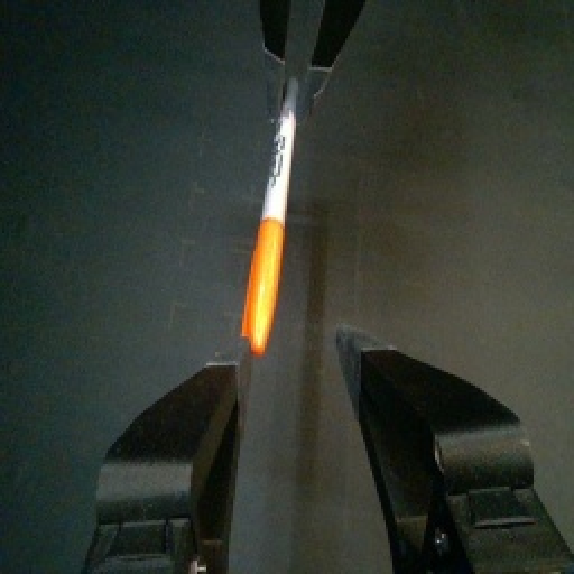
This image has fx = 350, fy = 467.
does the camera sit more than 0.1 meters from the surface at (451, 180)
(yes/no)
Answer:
Yes.
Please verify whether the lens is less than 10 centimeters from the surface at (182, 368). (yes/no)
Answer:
No.
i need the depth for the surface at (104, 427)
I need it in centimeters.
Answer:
~25.1 centimeters.
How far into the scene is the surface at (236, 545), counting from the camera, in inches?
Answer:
~9.2 inches.
